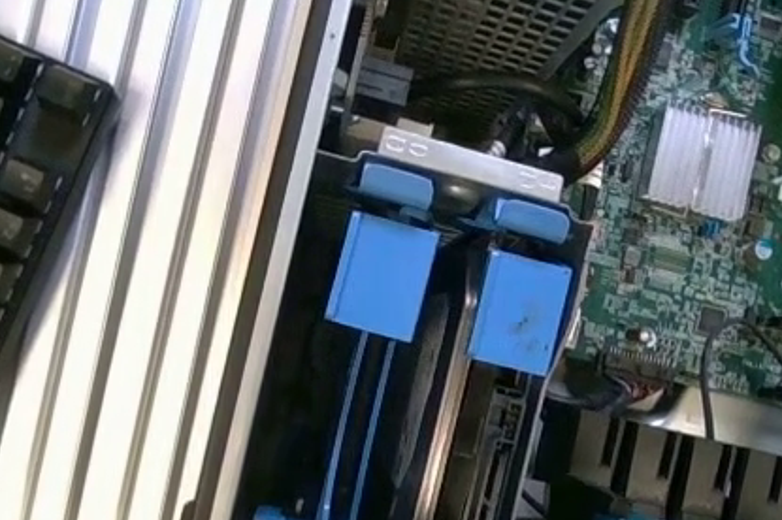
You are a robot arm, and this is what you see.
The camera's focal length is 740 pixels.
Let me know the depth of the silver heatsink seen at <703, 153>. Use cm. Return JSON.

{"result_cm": 31.6}

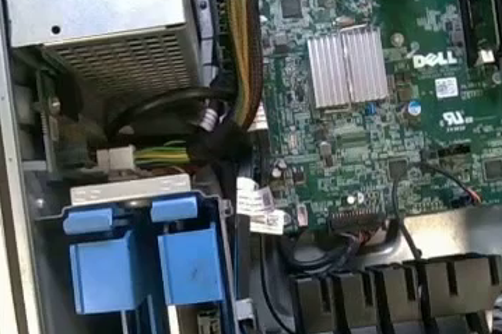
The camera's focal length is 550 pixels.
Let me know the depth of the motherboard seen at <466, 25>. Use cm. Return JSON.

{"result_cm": 33.2}

